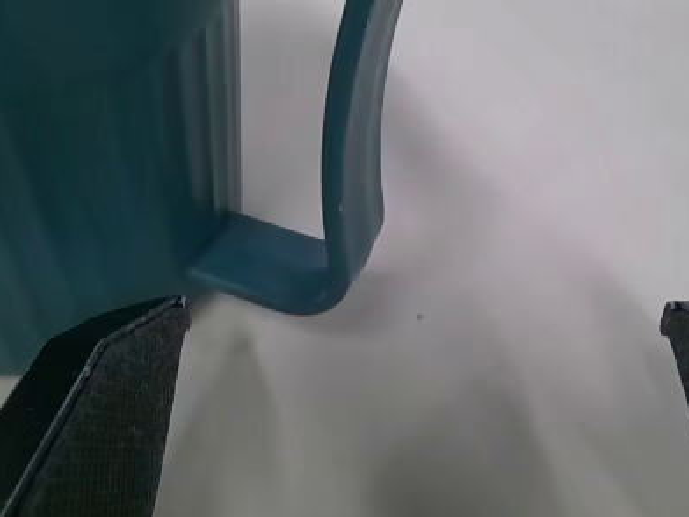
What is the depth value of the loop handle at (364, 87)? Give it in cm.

The camera is 9.6 cm from the loop handle at (364, 87).

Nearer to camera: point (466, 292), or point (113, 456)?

Point (113, 456), it seems.

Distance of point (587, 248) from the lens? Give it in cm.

Looks like 15.5 cm.

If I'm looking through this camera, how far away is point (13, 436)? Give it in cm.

I'd say 6.2 cm.

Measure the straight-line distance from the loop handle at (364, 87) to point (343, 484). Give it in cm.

6.2 cm

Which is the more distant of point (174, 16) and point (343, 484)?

It's point (343, 484).

